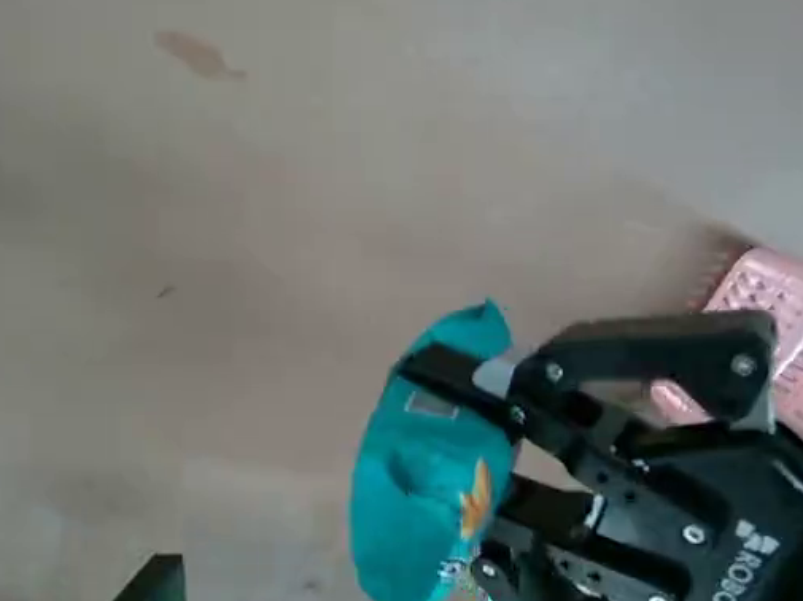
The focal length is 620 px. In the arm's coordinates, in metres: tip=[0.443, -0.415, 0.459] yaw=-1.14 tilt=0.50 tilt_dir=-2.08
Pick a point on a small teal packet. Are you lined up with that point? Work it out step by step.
Small teal packet: at (434, 465)
Where the gripper would land: (227, 179)
Gap right in the picture ≈ 0.029 m
Gap up in the picture ≈ 0.012 m, after correcting for the viewing angle (in raw pixels, the point is below the landing spot)
Picture right, in the arm's axes = (cos(yaw), sin(yaw)) = (cos(-1.14), sin(-1.14)) = (0.418, -0.909)
Picture up, in the arm's axes = (-sin(yaw), cos(yaw)) = (0.909, 0.418)
Move = gap right * picture right + gap up * picture up = 0.029 * (0.418, -0.909) + 0.012 * (0.909, 0.418) = (0.023, -0.021) m
Target = tip + move = (0.443, -0.415) + (0.023, -0.021) = (0.466, -0.436) m
Length of the move = sqrt(0.023^2 + (-0.021)^2) = 0.031 m
Lined up (within 0.02 m)? 0.031 >= 0.02, so no
